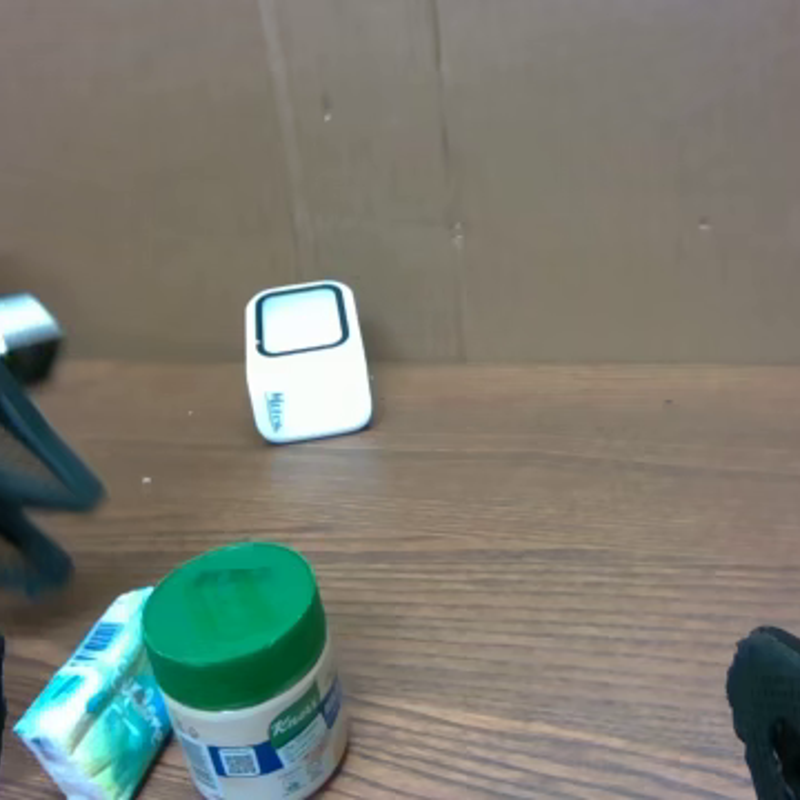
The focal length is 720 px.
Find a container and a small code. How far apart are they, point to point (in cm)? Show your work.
Container: at (234, 614), depth ≈ 26.0 cm
Small code: at (196, 754), depth ≈ 26.2 cm
Offset across the image ≈ 5.5 cm
Depth offset = 26.2 − 26.0 = 0.2 cm
Distance = √(offset across the image² + depth offset²) = √(5.5² + 0.2²) = 5.5 cm
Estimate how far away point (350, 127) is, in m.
0.60
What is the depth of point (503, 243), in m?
0.60
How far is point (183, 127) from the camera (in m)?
0.65
